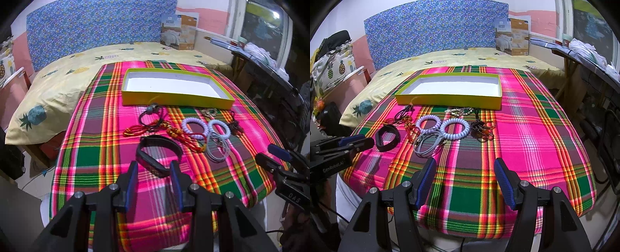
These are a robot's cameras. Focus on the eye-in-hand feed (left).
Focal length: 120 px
- distance from camera to the black wristband near (x=158, y=155): 17cm
- the point at (x=166, y=168) camera distance: 14cm
- real distance the black wristband near (x=158, y=155) to the plaid desk near (x=87, y=155): 11cm
